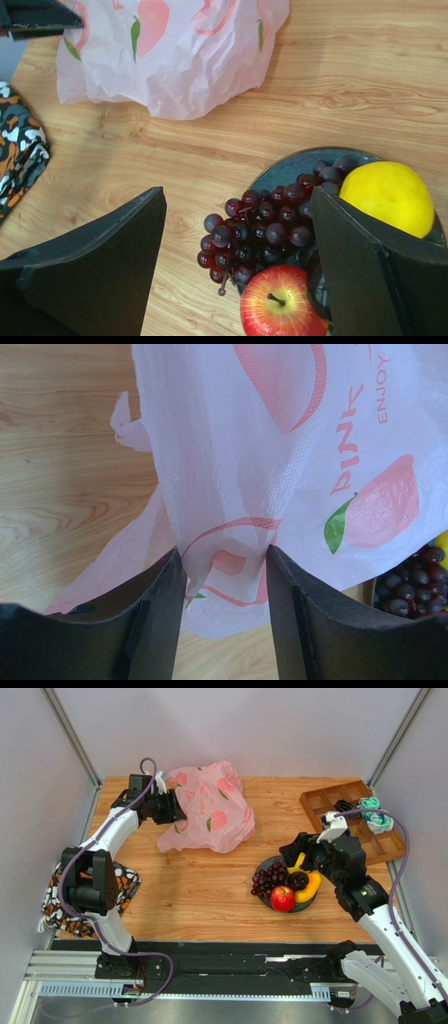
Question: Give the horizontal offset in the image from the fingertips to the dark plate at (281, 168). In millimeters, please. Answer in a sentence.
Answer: Measured sideways from the fingers, the position of the dark plate at (281, 168) is 49 millimetres right.

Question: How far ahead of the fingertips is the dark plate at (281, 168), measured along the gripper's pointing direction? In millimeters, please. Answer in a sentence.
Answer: Only counting the approach direction, the dark plate at (281, 168) is forward of the fingertip plane by 140 millimetres.

